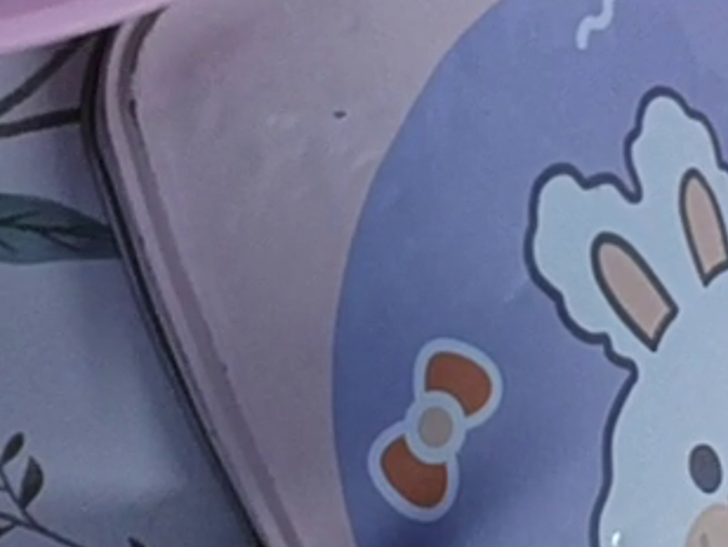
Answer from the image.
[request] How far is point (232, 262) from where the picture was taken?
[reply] 98 mm
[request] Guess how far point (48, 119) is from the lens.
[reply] 99 mm
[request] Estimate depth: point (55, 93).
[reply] 99 mm
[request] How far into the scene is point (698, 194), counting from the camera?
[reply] 135 mm
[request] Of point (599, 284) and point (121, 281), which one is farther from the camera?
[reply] Point (599, 284)
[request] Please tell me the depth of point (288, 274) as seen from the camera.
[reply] 101 mm
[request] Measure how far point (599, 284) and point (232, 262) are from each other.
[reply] 58 mm
